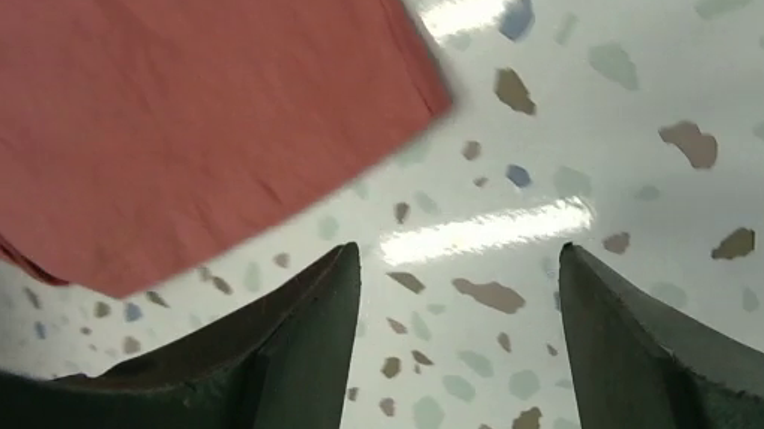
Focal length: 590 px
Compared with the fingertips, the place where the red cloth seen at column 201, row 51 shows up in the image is higher.
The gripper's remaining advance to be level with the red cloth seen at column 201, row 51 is 14.3 centimetres.
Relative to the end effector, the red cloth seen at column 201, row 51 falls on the left.
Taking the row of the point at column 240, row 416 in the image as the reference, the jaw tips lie above it.
